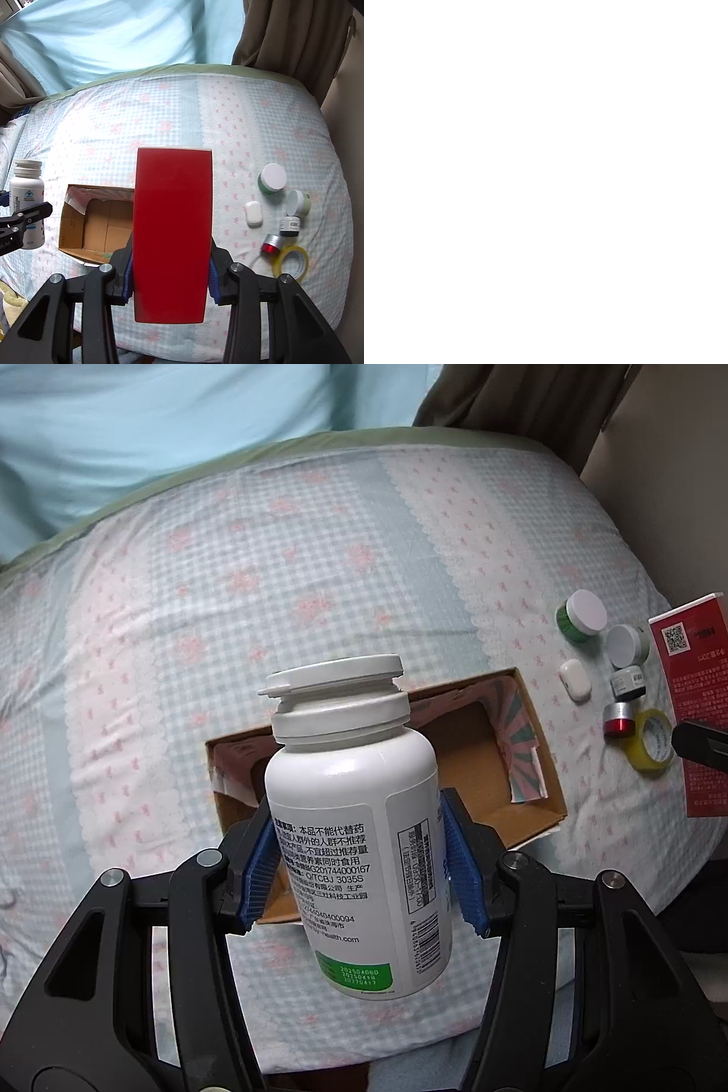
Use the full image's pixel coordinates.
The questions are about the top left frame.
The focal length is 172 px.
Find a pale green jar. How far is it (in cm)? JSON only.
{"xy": [299, 203], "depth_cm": 31.7}
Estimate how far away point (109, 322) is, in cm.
4.9
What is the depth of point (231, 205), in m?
0.411
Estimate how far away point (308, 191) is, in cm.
36.9
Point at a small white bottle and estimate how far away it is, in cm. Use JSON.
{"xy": [290, 225], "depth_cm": 32.6}
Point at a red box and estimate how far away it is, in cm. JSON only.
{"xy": [172, 232], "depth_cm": 8.5}
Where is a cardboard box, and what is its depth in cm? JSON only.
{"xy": [93, 224], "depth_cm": 44.9}
